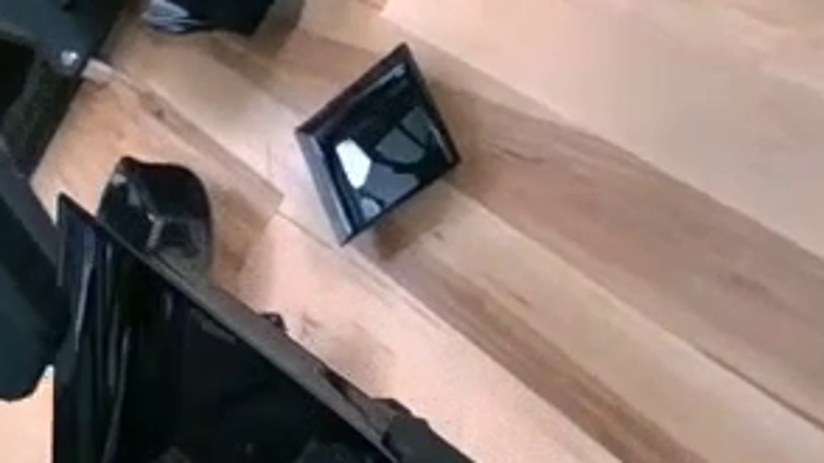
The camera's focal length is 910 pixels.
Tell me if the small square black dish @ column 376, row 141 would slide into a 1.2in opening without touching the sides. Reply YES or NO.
NO.
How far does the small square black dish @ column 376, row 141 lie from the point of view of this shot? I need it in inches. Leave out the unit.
14.7
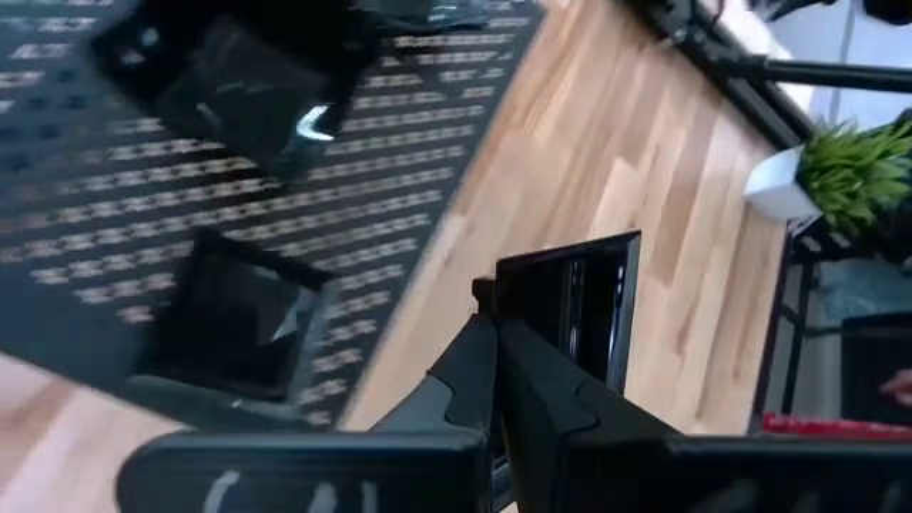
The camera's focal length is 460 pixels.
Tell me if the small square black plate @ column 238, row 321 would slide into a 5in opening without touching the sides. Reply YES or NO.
YES.
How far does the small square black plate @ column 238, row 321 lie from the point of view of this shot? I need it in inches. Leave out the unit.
7.9
